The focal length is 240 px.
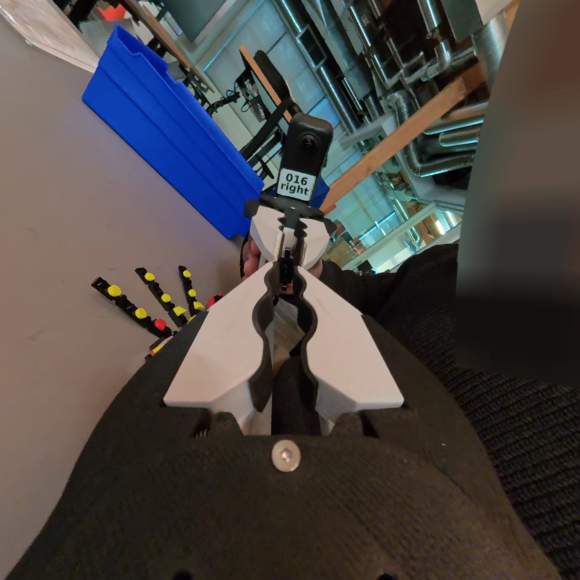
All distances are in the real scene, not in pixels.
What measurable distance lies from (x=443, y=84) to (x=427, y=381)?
4452mm

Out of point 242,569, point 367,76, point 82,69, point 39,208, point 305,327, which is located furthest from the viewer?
point 367,76

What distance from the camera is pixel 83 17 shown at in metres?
2.135

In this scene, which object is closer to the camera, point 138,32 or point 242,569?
point 242,569

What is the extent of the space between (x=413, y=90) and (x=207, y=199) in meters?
4.368

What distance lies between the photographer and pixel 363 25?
3.386 meters

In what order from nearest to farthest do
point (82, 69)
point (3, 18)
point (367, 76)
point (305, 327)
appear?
point (305, 327)
point (3, 18)
point (82, 69)
point (367, 76)

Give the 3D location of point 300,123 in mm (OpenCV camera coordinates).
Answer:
(10, -159, 232)

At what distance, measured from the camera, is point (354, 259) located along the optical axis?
411.5 centimetres

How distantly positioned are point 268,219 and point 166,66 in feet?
1.597

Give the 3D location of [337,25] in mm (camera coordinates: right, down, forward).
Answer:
(779, -4304, 3960)

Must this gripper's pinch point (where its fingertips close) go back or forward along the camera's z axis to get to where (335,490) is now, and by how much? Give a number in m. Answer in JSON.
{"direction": "back", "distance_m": 0.107}

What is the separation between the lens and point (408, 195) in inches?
196.50

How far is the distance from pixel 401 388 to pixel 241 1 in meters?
7.702

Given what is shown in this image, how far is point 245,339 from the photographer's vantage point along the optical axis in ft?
0.273

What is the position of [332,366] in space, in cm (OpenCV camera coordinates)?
(1.3, 2.3, 7.4)

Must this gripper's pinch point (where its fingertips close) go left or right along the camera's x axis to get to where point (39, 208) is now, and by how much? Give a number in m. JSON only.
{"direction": "left", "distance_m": 0.184}

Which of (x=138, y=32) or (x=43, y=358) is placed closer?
(x=43, y=358)

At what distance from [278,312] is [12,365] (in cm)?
235.0

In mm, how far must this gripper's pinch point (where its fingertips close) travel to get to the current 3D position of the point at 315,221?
102

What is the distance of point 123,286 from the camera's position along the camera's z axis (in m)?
0.198

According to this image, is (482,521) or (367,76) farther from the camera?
(367,76)

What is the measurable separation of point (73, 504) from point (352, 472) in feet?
0.177

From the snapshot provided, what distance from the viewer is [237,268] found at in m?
0.413

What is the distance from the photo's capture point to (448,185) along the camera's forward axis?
3716 millimetres

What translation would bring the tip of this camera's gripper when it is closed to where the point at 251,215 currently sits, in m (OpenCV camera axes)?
(-0.032, -0.048, 0.051)

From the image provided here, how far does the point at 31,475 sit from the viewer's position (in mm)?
102
